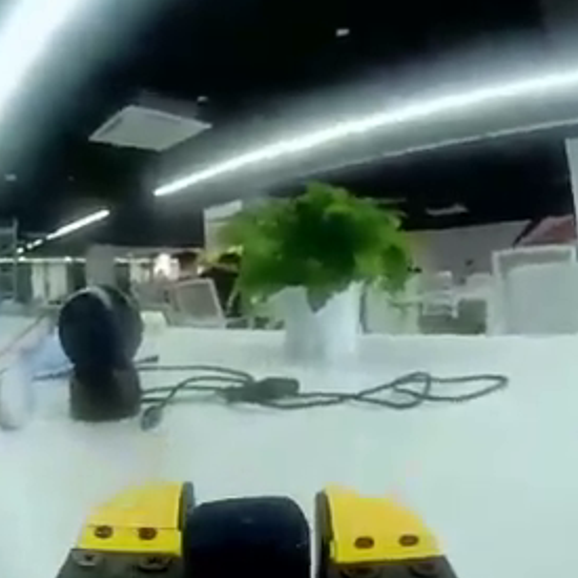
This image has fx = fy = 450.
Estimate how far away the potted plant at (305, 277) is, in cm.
77.8
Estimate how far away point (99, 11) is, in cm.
235.2
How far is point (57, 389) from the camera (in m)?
0.578
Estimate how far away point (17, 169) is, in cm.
439.2
